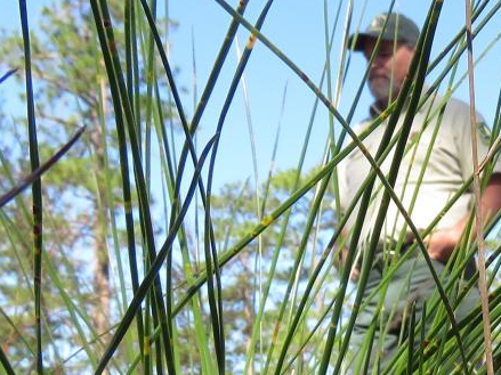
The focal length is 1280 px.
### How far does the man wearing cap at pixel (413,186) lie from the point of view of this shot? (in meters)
3.30 m

